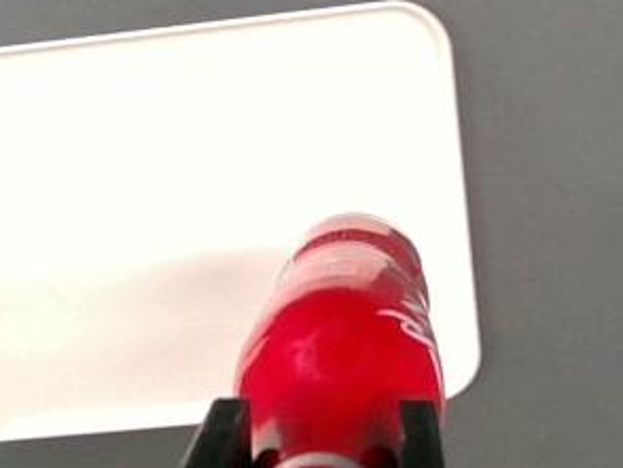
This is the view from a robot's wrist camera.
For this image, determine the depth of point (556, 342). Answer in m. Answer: around 0.546 m
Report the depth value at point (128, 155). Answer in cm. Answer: around 53.8 cm
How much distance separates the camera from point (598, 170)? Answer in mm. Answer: around 514 mm
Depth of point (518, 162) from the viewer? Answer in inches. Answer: around 20.4 in
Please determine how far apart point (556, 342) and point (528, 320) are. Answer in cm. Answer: around 2.4 cm
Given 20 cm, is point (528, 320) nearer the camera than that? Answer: no
